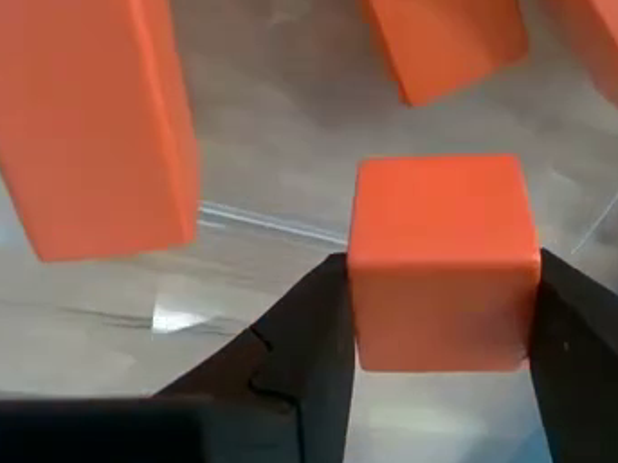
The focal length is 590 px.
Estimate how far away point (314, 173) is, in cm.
15.5
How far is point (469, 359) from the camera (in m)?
0.10
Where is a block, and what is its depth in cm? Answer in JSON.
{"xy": [444, 236], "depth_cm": 9.1}
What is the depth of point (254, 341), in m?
0.07
